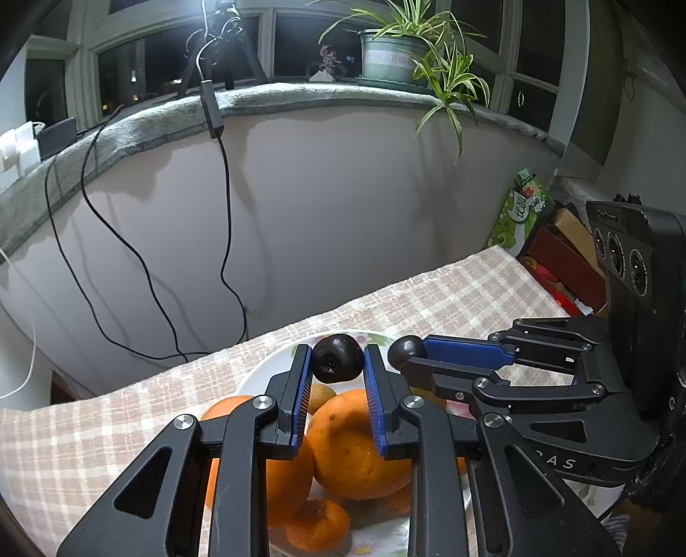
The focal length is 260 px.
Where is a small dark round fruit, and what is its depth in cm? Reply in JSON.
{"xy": [337, 354], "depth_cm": 10.9}
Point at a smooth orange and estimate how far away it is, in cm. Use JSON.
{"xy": [348, 465], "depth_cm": 11.1}
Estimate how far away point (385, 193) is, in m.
0.43
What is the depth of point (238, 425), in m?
0.07
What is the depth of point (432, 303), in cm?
27.8
